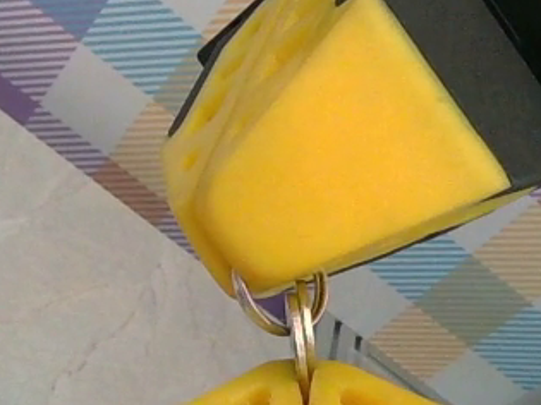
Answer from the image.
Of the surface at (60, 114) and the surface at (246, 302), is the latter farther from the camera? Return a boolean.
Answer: False
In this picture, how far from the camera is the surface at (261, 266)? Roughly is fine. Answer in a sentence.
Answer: The camera's distance to the surface at (261, 266) comes out to 84 millimetres.
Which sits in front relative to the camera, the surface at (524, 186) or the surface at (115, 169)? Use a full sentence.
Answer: In this photo, of the surface at (524, 186) and the surface at (115, 169), the one closer to the camera is the surface at (524, 186).
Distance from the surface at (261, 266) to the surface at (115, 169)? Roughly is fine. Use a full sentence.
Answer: The segment joining the surface at (115, 169) and the surface at (261, 266) has a length of 672 millimetres.
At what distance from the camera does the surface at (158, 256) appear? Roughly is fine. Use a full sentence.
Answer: The range from the camera to the surface at (158, 256) is 652 millimetres.
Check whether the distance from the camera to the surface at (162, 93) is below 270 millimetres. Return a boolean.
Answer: False
